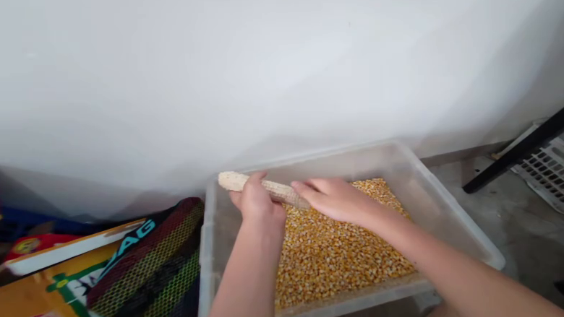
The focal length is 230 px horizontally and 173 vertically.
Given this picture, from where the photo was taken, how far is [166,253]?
1.764ft

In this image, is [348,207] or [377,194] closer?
[348,207]

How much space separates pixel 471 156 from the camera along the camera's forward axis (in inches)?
29.65

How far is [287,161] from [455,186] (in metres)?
0.638

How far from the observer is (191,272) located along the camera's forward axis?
0.546 m

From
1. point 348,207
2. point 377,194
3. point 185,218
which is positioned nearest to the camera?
point 348,207

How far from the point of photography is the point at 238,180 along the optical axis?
1.272 feet

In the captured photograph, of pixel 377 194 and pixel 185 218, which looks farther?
pixel 377 194

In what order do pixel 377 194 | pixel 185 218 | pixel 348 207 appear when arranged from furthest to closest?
1. pixel 377 194
2. pixel 185 218
3. pixel 348 207

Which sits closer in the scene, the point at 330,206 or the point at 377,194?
the point at 330,206

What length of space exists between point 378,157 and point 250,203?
0.444m

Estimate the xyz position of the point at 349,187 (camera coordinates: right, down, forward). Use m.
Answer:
(0.097, 0.054, 0.320)

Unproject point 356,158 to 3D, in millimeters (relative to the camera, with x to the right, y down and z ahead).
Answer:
(208, 1, 613)

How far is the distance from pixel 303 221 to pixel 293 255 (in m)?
0.106

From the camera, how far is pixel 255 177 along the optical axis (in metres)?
0.373

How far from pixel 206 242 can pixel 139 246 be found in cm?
14.3

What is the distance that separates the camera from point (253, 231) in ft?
0.997

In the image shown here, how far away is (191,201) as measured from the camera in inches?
24.48

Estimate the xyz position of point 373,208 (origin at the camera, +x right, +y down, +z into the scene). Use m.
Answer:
(0.115, 0.082, 0.280)

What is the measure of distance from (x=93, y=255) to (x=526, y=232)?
1095 millimetres

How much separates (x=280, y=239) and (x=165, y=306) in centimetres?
34.8

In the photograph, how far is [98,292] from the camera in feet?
1.596

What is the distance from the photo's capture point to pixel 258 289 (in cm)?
27.0
